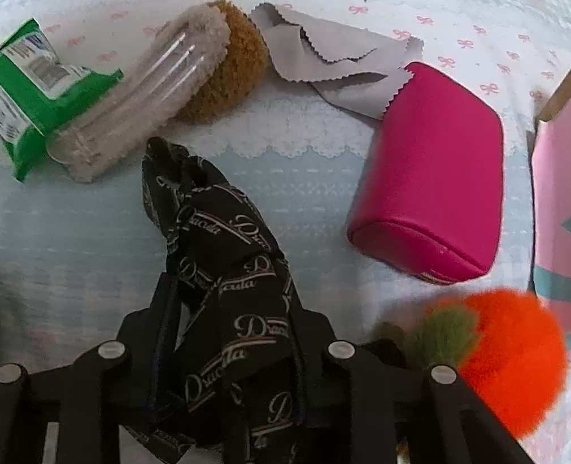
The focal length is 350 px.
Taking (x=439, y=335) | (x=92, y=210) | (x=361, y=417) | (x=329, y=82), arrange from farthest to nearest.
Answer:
(x=329, y=82), (x=92, y=210), (x=439, y=335), (x=361, y=417)

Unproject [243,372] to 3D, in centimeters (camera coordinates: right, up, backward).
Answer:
(-0.9, -3.4, -8.0)

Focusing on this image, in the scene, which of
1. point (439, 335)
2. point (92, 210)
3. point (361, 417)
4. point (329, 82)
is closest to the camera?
point (361, 417)

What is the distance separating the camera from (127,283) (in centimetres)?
14.6

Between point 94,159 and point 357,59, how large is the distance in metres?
0.163

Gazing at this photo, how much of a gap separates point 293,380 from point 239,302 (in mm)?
27

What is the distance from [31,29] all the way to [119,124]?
0.391 feet

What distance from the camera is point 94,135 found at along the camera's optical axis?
14.9 centimetres

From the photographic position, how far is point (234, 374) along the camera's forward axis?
79 millimetres

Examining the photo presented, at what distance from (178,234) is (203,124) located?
0.277ft

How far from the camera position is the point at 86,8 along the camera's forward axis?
0.205 m

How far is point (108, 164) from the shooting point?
157 mm

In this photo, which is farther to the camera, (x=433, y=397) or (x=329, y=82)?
(x=329, y=82)

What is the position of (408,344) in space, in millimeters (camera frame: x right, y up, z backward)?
(49, -44, -125)

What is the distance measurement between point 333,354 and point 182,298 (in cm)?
5.4

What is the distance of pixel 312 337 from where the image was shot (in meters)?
0.093

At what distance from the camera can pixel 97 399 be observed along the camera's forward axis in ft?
0.196

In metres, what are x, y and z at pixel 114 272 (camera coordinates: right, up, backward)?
(-0.078, -0.020, -0.146)

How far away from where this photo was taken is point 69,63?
185 millimetres

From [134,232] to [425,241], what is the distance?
12.9cm

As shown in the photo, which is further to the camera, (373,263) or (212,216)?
(373,263)

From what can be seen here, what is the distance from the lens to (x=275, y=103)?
0.186m

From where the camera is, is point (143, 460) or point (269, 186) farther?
point (269, 186)
